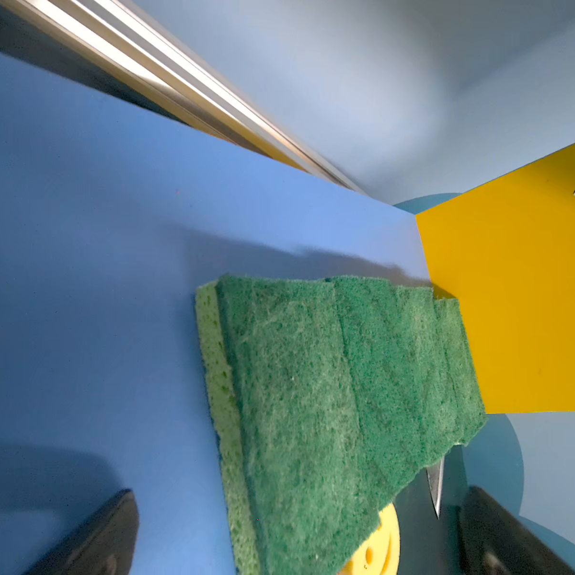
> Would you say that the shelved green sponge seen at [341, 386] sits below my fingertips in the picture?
nope
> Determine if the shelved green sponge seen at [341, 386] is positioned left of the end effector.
nope
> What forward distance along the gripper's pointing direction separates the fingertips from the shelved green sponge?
~6.4 centimetres
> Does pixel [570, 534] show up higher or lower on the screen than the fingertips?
lower
